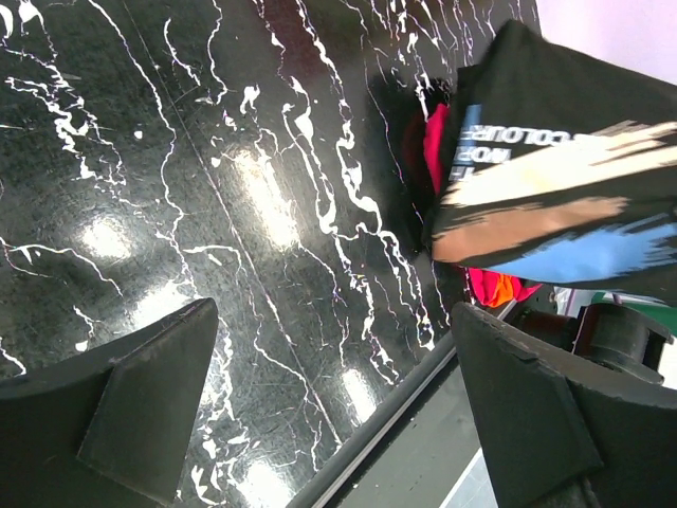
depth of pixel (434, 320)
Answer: approximately 43.0 cm
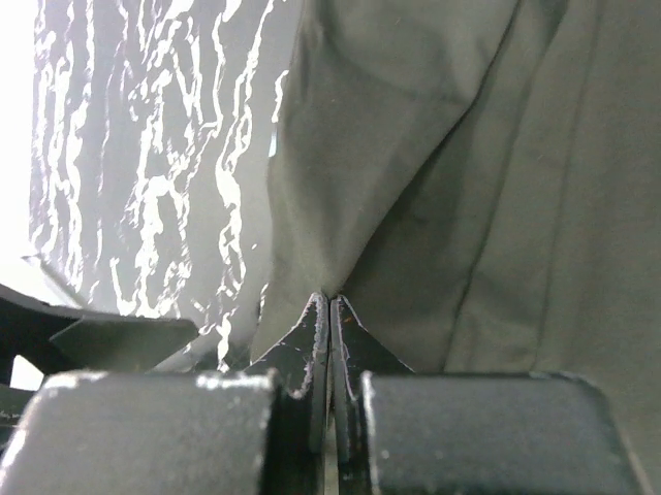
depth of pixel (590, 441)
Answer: approximately 3.1 cm
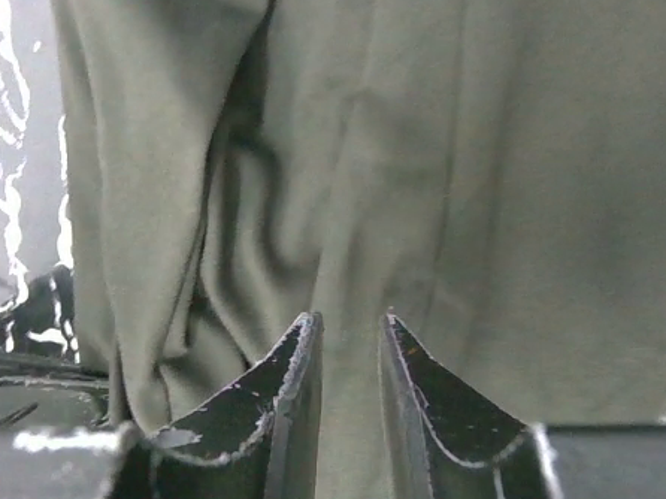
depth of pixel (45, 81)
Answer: approximately 22.4 cm
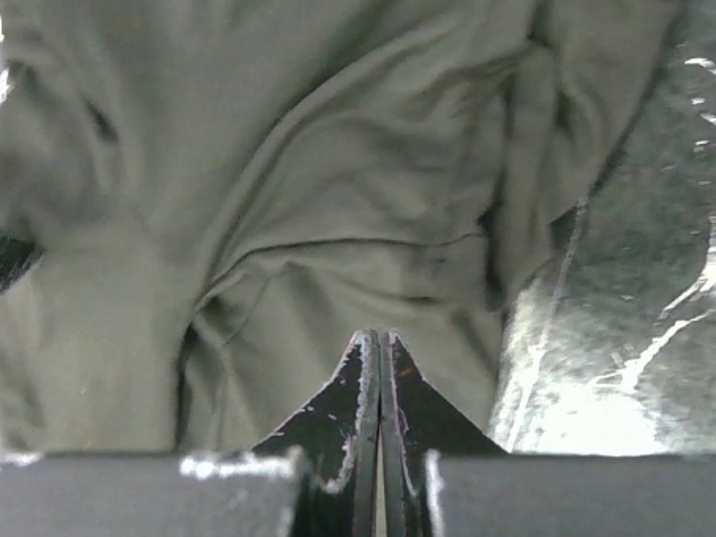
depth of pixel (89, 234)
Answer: approximately 24.4 cm
